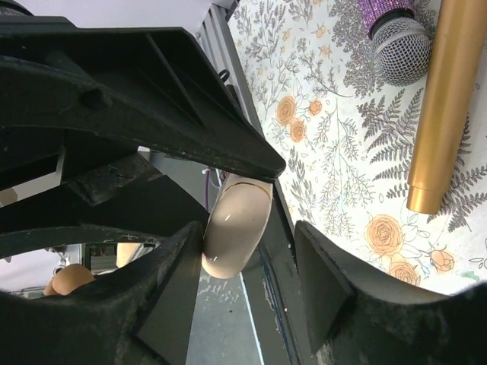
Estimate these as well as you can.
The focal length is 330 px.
Q: The gold cylinder stays where it is. Does the cream earbud need to be moved left or right to reach it?
A: right
Q: Tell me whether the cream earbud has to head closer to the camera or farther from the camera to reach the gold cylinder.
A: farther
Q: I need the image direction: is the cream earbud up or down from the gold cylinder in this shot?
A: down
